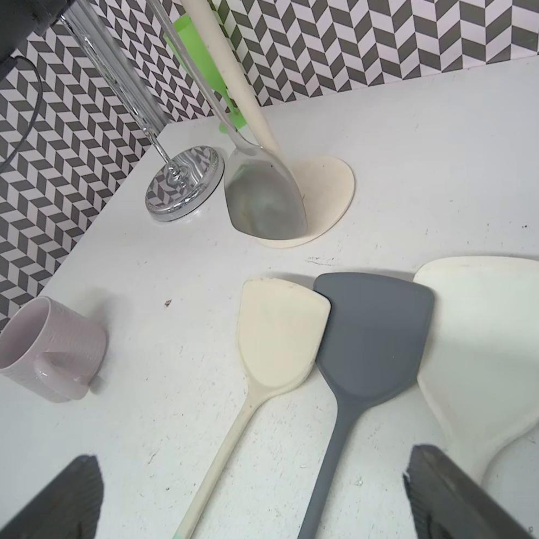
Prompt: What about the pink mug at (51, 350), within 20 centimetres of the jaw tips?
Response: No.

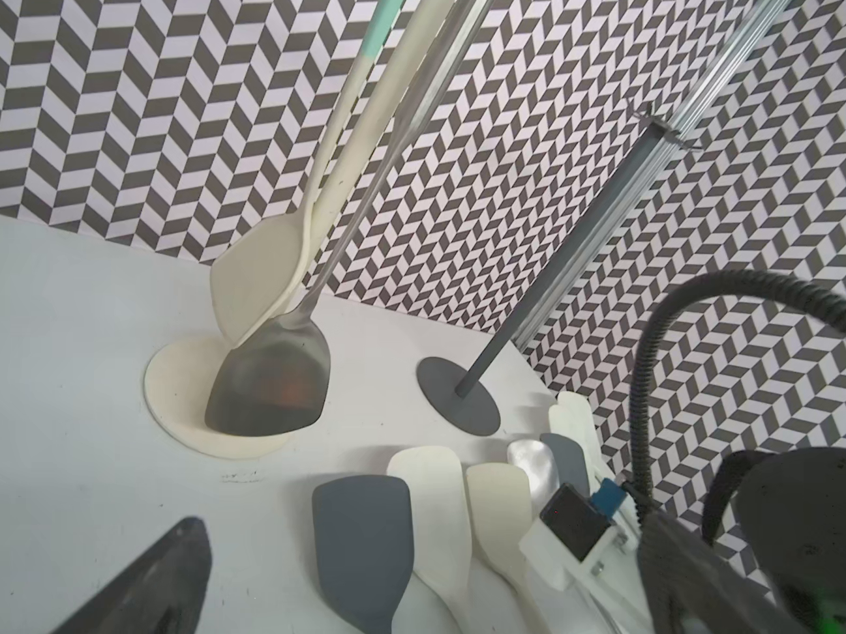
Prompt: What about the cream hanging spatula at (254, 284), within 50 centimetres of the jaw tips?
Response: Yes.

